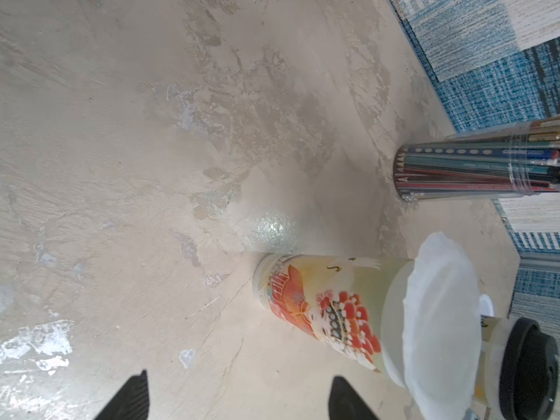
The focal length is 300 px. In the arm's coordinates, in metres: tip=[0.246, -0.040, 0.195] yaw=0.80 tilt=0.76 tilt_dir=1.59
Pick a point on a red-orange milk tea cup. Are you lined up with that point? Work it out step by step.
Red-orange milk tea cup: at (327, 316)
Where the gripper would land if lowered vertically: (116, 297)
Gap right in the picture ≈ 0.124 m
Gap up in the picture ≈ -0.009 m
Picture right, in the arm's axes = (cos(yaw), sin(yaw)) = (cos(0.80), sin(0.80)) = (0.697, 0.717)
Picture up, in the arm's axes = (-sin(yaw), cos(yaw)) = (-0.717, 0.697)
Move = gap right * picture right + gap up * picture up = 0.124 * (0.697, 0.717) + (-0.009) * (-0.717, 0.697) = (0.093, 0.083) m
Target = tip + move = (0.246, -0.040) + (0.093, 0.083) = (0.339, 0.043) m
Length of the move = sqrt(0.093^2 + 0.083^2) = 0.125 m
Lined up (within 0.02 m)? 0.125 >= 0.02, so no
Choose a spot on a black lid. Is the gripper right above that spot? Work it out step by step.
Black lid: at (527, 372)
Where the gripper would land if lowered vertically: (116, 297)
Gap right in the picture ≈ 0.285 m
Gap up in the picture ≈ -0.061 m
Picture right, in the arm's axes = (cos(yaw), sin(yaw)) = (cos(0.80), sin(0.80)) = (0.697, 0.717)
Picture up, in the arm's axes = (-sin(yaw), cos(yaw)) = (-0.717, 0.697)
Move = gap right * picture right + gap up * picture up = 0.285 * (0.697, 0.717) + (-0.061) * (-0.717, 0.697) = (0.242, 0.162) m
Target = tip + move = (0.246, -0.040) + (0.242, 0.162) = (0.488, 0.122) m
Length of the move = sqrt(0.242^2 + 0.162^2) = 0.291 m
Lined up (within 0.02 m)? 0.291 >= 0.02, so no
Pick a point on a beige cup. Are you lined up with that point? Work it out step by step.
Beige cup: at (490, 354)
Where the gripper would land if lowered vertically: (116, 297)
Gap right in the picture ≈ 0.277 m
Gap up in the picture ≈ -0.051 m
Picture right, in the arm's axes = (cos(yaw), sin(yaw)) = (cos(0.80), sin(0.80)) = (0.697, 0.717)
Picture up, in the arm's axes = (-sin(yaw), cos(yaw)) = (-0.717, 0.697)
Move = gap right * picture right + gap up * picture up = 0.277 * (0.697, 0.717) + (-0.051) * (-0.717, 0.697) = (0.230, 0.163) m
Target = tip + move = (0.246, -0.040) + (0.230, 0.163) = (0.476, 0.123) m
Length of the move = sqrt(0.230^2 + 0.163^2) = 0.282 m
Lined up (within 0.02 m)? 0.282 >= 0.02, so no
